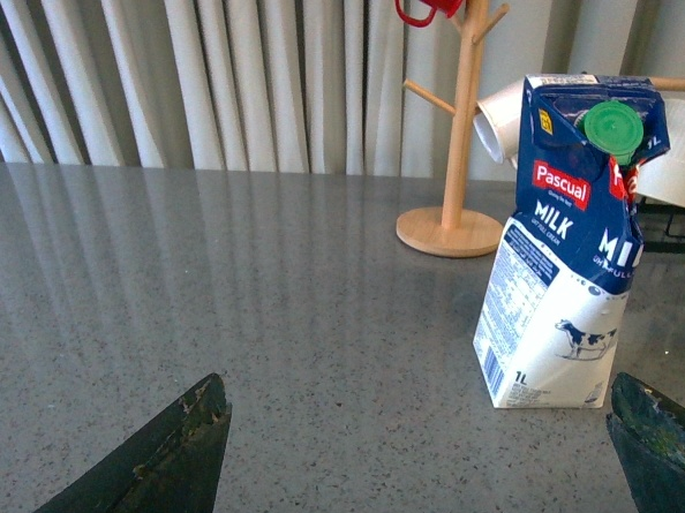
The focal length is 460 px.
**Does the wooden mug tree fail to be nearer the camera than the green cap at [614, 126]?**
yes

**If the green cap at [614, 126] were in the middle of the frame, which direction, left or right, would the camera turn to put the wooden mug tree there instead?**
left

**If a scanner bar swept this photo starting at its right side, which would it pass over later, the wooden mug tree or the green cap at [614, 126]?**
the wooden mug tree

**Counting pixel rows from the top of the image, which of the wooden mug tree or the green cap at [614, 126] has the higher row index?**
the wooden mug tree

